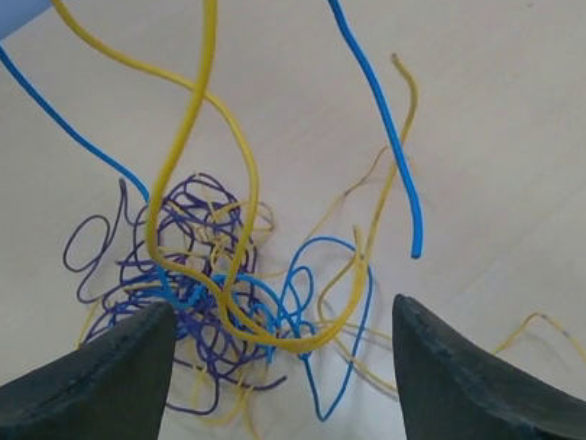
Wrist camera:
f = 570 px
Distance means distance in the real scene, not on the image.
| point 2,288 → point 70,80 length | 202 mm |
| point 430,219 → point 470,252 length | 31 mm |
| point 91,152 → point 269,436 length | 259 mm |
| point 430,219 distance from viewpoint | 320 mm |
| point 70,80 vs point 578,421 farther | point 70,80 |
